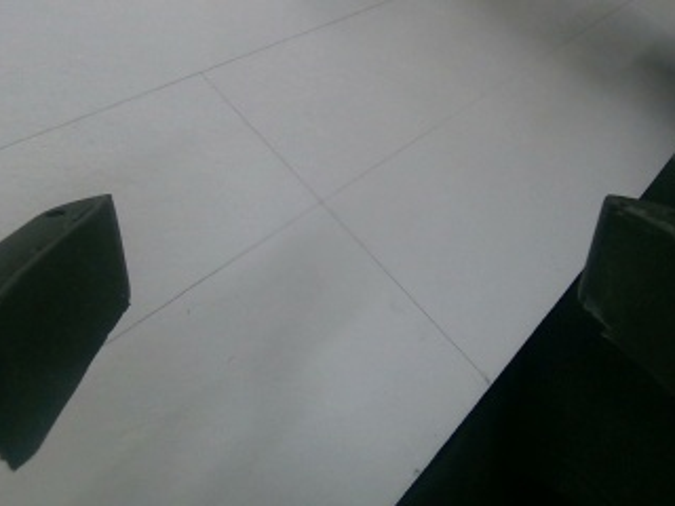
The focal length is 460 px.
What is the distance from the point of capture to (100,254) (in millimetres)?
79

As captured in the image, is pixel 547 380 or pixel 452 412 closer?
pixel 452 412

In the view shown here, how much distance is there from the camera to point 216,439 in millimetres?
153

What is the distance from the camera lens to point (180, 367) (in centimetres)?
16.1

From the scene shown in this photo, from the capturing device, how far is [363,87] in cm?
25.8

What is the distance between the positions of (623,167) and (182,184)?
0.267 meters

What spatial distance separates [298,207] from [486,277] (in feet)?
0.311

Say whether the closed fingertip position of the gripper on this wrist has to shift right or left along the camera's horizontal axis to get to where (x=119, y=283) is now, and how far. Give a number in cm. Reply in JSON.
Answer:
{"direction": "left", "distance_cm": 4.3}

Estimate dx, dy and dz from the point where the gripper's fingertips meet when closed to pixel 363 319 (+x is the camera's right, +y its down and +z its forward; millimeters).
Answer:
(9, 32, 83)

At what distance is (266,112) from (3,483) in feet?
0.592

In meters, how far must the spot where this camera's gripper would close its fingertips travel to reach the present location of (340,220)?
0.103

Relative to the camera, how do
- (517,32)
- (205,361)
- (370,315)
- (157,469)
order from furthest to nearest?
(517,32), (370,315), (205,361), (157,469)

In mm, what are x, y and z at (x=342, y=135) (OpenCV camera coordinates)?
(3, -60, 236)

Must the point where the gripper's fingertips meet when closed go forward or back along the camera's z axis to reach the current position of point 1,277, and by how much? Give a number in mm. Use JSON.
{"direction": "back", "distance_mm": 49}

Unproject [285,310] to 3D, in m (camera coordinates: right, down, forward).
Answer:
(-0.021, 0.023, 0.183)

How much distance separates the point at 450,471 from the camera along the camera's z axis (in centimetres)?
17.2

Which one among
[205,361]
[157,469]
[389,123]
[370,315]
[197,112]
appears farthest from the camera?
[389,123]

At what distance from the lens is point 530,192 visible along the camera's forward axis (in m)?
0.256

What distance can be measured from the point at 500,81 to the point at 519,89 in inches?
0.54

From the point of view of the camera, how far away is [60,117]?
19.4 centimetres

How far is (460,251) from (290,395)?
0.354 ft

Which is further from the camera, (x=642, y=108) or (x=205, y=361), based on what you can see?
(x=642, y=108)

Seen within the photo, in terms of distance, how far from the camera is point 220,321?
0.567 feet

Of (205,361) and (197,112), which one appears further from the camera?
(197,112)

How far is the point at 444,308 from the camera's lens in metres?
0.205

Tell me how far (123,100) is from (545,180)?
0.227 m

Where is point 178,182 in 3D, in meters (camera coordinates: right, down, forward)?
(-0.069, -0.030, 0.196)
